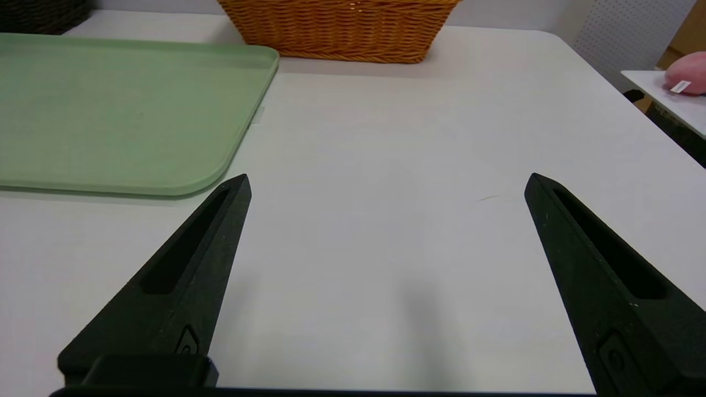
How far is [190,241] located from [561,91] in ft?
1.413

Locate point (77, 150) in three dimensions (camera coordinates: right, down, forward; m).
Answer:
(-0.221, -0.040, 0.281)

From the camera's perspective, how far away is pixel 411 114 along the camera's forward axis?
34.5cm

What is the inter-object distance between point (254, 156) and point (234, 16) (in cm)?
22.3

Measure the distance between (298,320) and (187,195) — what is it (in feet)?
0.425

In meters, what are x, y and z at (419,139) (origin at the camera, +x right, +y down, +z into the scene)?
(0.056, -0.054, 0.316)

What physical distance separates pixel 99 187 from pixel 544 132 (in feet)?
1.212

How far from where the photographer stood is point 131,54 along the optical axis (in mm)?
410

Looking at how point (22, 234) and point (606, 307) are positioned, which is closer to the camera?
point (606, 307)

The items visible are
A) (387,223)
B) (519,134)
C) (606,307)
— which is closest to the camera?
(606,307)

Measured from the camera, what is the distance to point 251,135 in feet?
1.012

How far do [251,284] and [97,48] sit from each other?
39.8 centimetres

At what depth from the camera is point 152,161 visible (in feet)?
0.907

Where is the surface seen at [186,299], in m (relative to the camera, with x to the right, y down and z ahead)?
(-0.034, 0.020, 0.072)

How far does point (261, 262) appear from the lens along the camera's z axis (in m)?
0.216

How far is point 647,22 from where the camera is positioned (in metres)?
1.200

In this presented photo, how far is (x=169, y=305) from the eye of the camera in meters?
0.069

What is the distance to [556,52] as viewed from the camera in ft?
1.573

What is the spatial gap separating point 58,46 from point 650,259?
0.616 metres

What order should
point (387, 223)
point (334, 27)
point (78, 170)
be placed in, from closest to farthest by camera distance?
point (387, 223), point (78, 170), point (334, 27)

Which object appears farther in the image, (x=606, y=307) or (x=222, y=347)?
(x=222, y=347)

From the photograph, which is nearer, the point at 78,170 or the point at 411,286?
the point at 411,286

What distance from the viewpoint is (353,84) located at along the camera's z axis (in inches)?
15.11
